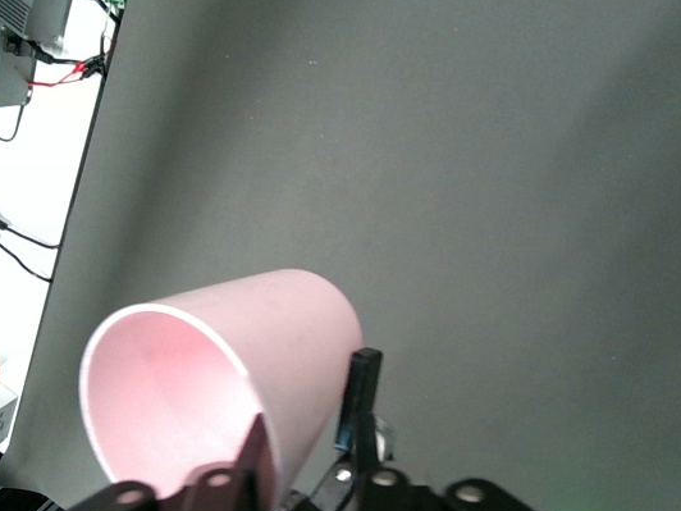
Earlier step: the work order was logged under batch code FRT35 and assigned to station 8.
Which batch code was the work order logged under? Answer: The work order was logged under batch code FRT35.
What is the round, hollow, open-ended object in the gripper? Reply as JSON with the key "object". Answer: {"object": "cup"}
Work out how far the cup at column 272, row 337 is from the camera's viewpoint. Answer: I'd estimate 14.9cm.
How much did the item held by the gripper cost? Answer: Can't tell from the photo.
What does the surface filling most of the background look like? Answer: A plain, smooth grey surface
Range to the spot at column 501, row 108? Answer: That's 52.2cm.
